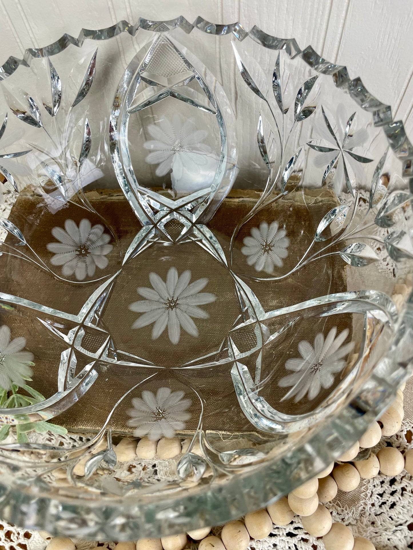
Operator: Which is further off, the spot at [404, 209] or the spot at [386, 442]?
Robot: The spot at [386, 442].
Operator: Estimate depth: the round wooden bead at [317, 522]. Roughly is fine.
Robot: Roughly 343 mm.
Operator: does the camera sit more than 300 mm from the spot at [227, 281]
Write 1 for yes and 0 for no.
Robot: 1
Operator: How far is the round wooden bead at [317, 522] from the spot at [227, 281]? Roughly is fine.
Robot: Roughly 153 mm.
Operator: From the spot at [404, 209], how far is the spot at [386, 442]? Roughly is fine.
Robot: Roughly 144 mm.
